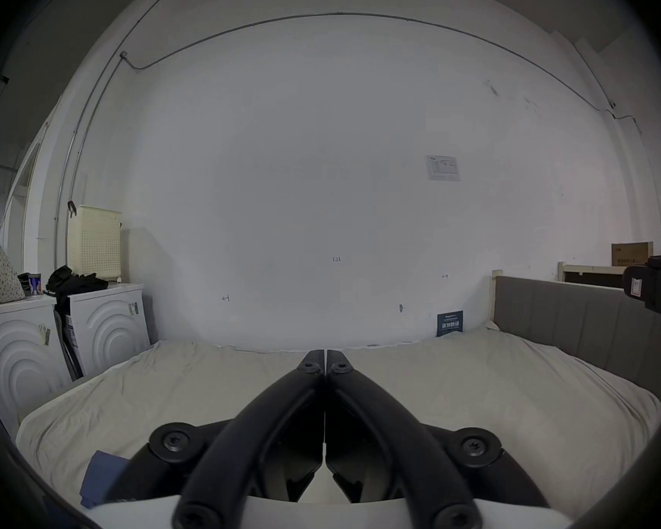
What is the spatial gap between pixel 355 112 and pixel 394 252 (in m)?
0.88

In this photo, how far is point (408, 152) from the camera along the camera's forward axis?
112.0 centimetres

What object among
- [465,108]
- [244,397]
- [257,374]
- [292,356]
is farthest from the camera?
[465,108]

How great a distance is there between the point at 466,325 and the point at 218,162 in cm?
181.0

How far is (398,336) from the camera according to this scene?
1145 millimetres

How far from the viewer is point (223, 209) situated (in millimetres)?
1140

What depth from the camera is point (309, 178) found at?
1130 millimetres

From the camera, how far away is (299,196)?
113.4cm

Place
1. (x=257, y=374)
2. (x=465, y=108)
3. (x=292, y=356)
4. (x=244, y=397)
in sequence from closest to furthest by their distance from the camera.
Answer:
(x=244, y=397), (x=257, y=374), (x=292, y=356), (x=465, y=108)

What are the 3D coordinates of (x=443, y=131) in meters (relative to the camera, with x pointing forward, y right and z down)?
(1.111, 0.733, -0.844)

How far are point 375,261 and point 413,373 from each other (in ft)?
1.97

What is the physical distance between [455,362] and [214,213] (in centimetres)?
144.3

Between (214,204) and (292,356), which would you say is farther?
(214,204)

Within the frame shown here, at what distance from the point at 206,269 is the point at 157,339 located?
2.295ft

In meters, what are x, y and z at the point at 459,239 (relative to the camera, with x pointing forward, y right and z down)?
(1.132, 0.757, -0.142)

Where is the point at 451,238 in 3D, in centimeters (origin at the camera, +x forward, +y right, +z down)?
(113.3, 69.7, -14.3)

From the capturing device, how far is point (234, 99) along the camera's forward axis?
3.621 ft

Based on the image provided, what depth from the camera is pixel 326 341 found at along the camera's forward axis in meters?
1.15

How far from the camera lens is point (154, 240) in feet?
3.81

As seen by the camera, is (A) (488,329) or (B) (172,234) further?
(B) (172,234)

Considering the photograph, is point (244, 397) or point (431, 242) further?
point (431, 242)

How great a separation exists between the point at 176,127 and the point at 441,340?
2.21 meters

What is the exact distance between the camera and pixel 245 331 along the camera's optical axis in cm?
115.6
